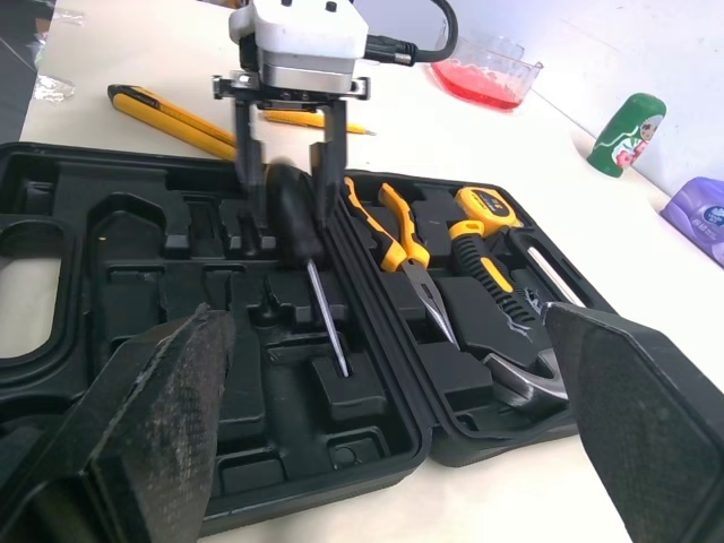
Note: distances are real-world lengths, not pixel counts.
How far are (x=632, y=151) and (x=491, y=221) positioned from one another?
1.355ft

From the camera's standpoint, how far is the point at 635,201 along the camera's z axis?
596mm

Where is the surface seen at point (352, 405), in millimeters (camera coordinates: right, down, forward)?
(-4, 61, 204)

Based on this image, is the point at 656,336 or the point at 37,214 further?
the point at 37,214

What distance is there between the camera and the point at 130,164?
280mm

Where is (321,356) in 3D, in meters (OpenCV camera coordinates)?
(-0.020, 0.042, 0.222)

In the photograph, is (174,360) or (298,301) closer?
(174,360)

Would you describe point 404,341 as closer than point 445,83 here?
Yes

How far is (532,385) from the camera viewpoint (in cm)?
23.9

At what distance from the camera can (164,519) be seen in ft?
0.20

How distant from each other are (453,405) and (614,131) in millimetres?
578

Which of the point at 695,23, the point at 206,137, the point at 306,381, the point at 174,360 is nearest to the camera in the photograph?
the point at 174,360

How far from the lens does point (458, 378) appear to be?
0.23m

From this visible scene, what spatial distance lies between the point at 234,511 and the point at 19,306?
146 mm

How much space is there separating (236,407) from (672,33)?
80.3 cm

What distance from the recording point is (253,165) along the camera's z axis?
0.28 m

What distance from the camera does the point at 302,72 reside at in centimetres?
22.7

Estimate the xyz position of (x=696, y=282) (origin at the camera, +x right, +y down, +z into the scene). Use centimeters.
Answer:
(36.0, 1.1, 47.0)

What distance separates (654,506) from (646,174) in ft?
2.54

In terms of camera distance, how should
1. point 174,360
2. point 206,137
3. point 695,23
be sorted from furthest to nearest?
point 695,23 → point 206,137 → point 174,360

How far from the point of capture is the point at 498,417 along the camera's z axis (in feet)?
0.75

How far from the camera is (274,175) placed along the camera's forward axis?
29.9 cm

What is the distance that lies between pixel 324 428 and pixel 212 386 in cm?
12.8
